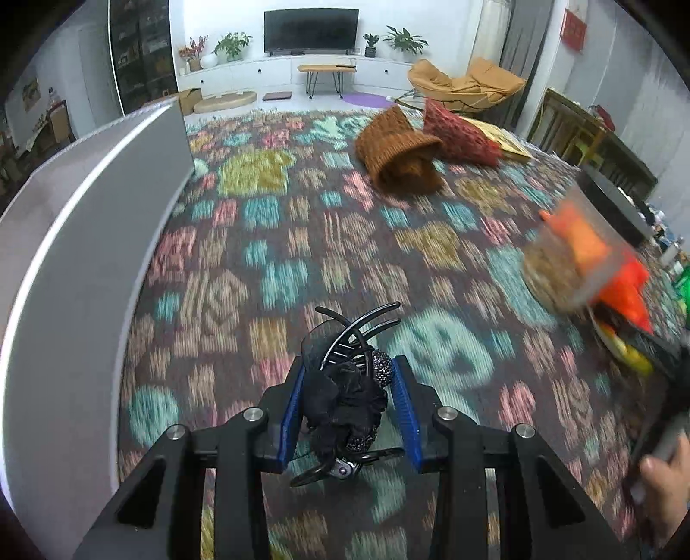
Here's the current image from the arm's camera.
Compute the depth of the point at (x=162, y=274) in camera coordinates.
a. 7 inches b. 15 inches
a. 7 inches

nearer the camera? the point at (x=519, y=303) or the point at (x=250, y=320)
a. the point at (x=250, y=320) b. the point at (x=519, y=303)
a. the point at (x=250, y=320)

how far away is the point at (x=546, y=215) from the camera in this shot
a. 104 inches b. 22 inches c. 10 inches d. 48 inches
c. 10 inches

